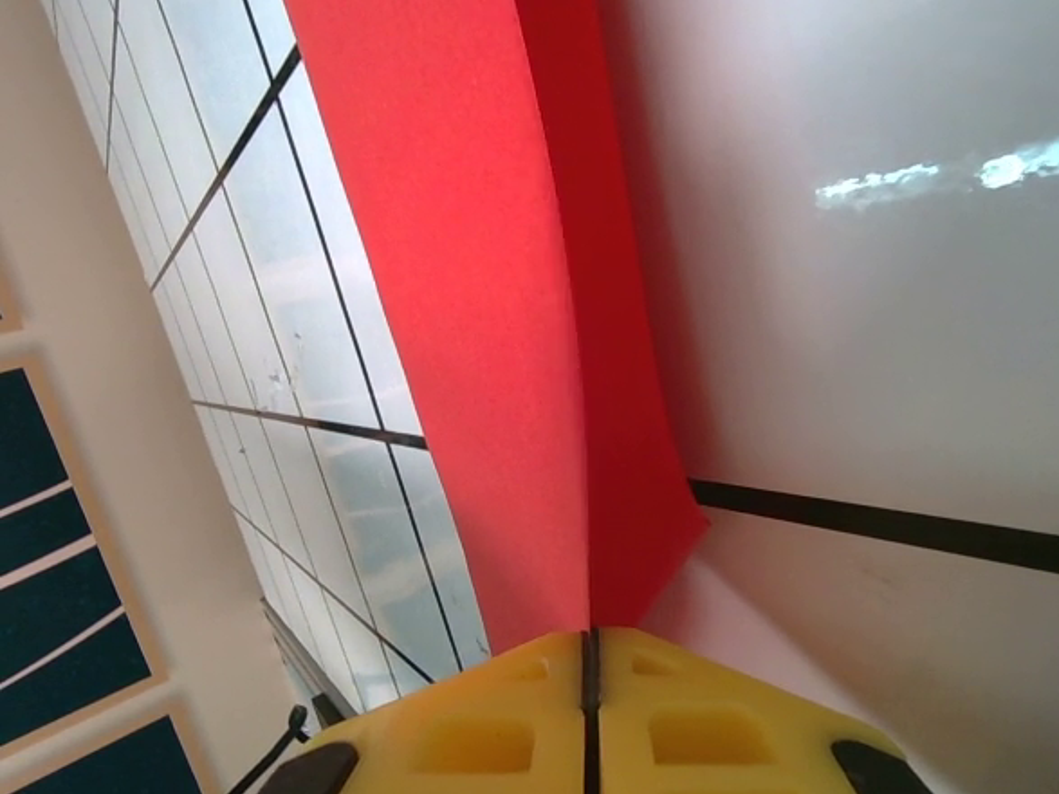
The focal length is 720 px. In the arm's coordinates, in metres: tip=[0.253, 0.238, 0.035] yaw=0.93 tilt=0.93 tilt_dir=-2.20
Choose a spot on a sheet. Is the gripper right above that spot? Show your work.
Sheet: pixel (469, 289)
Where the gripper would land: (720, 590)
Offset right in the picture ≈ -0.053 m
Offset up in the picture ≈ 0.036 m
Picture right, in the arm's axes = (cos(yaw), sin(yaw)) = (cos(0.93), sin(0.93)) = (0.598, 0.802)
Picture up, in the arm's axes = (-sin(yaw), cos(yaw)) = (-0.802, 0.598)
Move = offset right × picture right + offset up × picture up = -0.053 × (0.598, 0.802) + 0.036 × (-0.802, 0.598) = (-0.061, -0.021) m
Goal = tip + move = (0.253, 0.238) + (-0.061, -0.021) = (0.192, 0.217) m
Distance to move = √((-0.061)² + (-0.021)²) = 0.065 m
Lined up (within 0.02 m)? 0.065 ≥ 0.02, so no
